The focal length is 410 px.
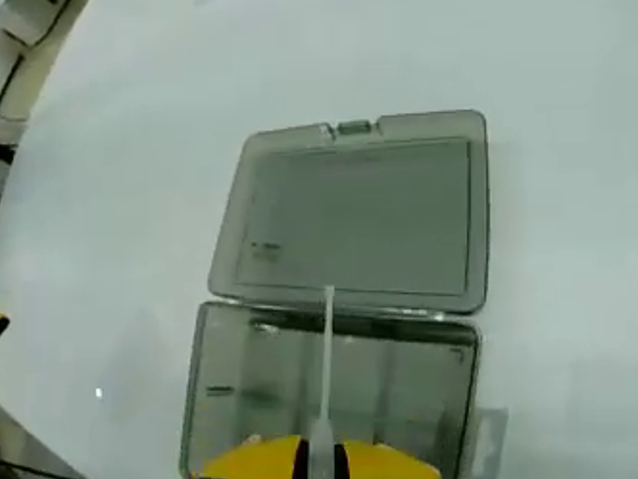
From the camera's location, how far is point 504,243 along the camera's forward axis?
21.2cm

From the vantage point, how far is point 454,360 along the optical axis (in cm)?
20.4

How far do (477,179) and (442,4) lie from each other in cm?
17.7

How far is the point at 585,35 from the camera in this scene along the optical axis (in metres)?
0.22

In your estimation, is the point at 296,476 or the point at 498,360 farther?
the point at 498,360

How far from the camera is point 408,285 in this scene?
0.20m

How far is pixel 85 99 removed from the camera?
0.50 meters

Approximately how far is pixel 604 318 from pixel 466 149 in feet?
0.39

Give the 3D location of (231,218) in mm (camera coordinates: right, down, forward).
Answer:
(-56, -14, 260)

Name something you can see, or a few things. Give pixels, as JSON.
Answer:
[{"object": "thin clear plastic divider", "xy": [321, 454]}]

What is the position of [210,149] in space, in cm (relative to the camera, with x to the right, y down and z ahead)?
(-9.3, -7.8, 33.7)

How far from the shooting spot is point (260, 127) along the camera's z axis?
0.32 m

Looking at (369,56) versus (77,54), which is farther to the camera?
(77,54)

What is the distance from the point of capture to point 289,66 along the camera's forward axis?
326mm

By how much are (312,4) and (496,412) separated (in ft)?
1.19

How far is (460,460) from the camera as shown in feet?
0.49

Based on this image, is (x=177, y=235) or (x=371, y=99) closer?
(x=371, y=99)

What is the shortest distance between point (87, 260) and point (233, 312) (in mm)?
232
